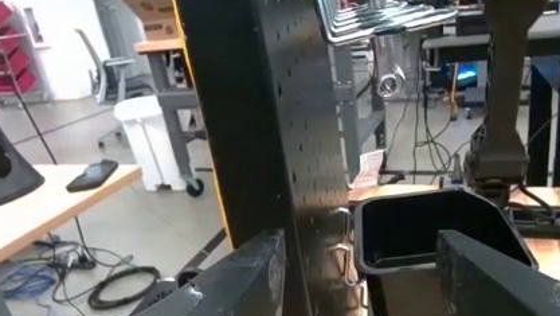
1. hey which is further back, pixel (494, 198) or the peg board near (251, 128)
Pixel (494, 198)
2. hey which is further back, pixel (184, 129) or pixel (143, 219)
Pixel (184, 129)
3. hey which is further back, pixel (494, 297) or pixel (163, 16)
Pixel (163, 16)
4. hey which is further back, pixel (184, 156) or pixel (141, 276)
Pixel (184, 156)
